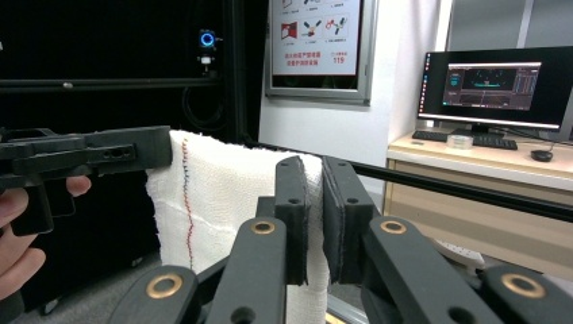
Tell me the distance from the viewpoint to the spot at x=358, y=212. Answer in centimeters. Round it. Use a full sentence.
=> Looking through the camera, the spot at x=358, y=212 is about 8 cm away.
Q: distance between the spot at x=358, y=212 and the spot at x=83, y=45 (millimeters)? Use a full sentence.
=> The vector from the spot at x=358, y=212 to the spot at x=83, y=45 has a length of 1326 mm.
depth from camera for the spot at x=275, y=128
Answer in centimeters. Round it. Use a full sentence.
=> In camera coordinates, the spot at x=275, y=128 has a depth of 175 cm.
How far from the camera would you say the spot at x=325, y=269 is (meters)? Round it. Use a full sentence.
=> Seen from the camera, the spot at x=325, y=269 lies at a depth of 0.11 m.
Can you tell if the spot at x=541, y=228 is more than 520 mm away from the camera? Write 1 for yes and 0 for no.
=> 1
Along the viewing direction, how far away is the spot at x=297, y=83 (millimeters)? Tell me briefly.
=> The spot at x=297, y=83 is at a depth of 1566 mm.
